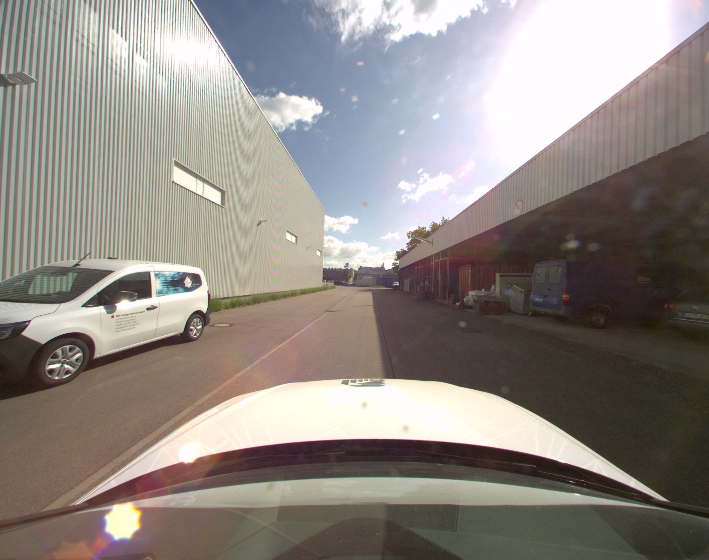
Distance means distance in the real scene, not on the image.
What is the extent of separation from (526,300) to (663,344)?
17.4 feet

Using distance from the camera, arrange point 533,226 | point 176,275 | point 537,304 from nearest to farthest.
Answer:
point 176,275
point 537,304
point 533,226

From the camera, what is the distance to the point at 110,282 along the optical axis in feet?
14.3

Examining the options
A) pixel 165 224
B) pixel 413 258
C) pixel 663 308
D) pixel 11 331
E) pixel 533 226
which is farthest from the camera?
pixel 413 258

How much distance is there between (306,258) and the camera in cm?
3689

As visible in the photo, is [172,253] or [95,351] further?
[172,253]

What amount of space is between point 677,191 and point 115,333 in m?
17.1

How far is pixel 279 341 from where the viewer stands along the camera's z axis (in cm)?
681

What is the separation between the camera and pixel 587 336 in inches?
290

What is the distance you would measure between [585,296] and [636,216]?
336 inches

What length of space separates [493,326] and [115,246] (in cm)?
1345

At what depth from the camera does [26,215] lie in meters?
6.87

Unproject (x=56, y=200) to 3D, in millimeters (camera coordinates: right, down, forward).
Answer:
(-8540, -2162, 7483)

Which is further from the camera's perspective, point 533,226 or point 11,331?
point 533,226

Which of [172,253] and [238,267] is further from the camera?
[238,267]

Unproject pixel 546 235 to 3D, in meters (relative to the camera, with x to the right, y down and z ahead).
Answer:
(13.20, -3.03, 18.73)

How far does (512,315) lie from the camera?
12.0m

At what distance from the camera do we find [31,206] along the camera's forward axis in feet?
22.8

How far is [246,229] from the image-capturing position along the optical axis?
1890cm

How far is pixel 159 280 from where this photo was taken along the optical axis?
17.6 ft

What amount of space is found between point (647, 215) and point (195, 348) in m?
19.3

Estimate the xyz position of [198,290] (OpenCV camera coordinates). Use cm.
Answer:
(-398, 29, 656)

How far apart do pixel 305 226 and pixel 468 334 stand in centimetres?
3132
